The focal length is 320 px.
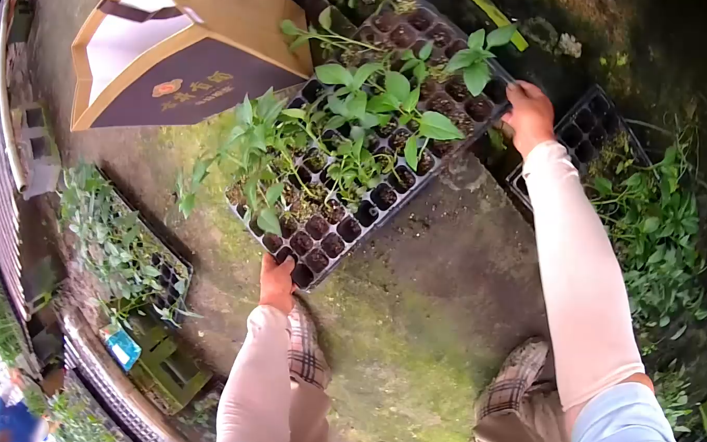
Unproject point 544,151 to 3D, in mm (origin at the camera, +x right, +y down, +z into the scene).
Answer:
(224, -84, 325)

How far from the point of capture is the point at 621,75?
1.481 feet

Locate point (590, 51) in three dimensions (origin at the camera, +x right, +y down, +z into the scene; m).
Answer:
(0.477, -0.361, 0.457)

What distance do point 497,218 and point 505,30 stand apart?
1.110 feet

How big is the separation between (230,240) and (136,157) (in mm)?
406

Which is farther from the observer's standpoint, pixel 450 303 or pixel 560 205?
pixel 450 303

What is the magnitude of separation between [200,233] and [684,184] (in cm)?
122.9

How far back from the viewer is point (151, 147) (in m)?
0.72

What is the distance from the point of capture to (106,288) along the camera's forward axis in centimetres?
63.9

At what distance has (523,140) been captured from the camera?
369 millimetres

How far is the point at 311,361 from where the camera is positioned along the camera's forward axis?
65.1 centimetres

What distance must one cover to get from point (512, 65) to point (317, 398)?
2.365 feet

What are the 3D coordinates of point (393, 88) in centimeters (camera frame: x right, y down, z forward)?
(4.7, -16.5, 37.4)

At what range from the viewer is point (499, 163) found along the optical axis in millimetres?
586

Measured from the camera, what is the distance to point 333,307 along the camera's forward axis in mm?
676

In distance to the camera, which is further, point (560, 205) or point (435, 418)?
point (435, 418)

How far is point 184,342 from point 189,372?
0.411 feet

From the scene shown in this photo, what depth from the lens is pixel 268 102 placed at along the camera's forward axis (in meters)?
0.44

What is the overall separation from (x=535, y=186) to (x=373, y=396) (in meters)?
0.65

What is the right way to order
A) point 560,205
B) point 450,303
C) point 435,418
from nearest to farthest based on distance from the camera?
point 560,205 < point 450,303 < point 435,418

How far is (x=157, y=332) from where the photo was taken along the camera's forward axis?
0.82 meters

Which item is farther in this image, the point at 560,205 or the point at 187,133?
the point at 187,133

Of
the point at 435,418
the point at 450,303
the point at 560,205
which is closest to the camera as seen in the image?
the point at 560,205
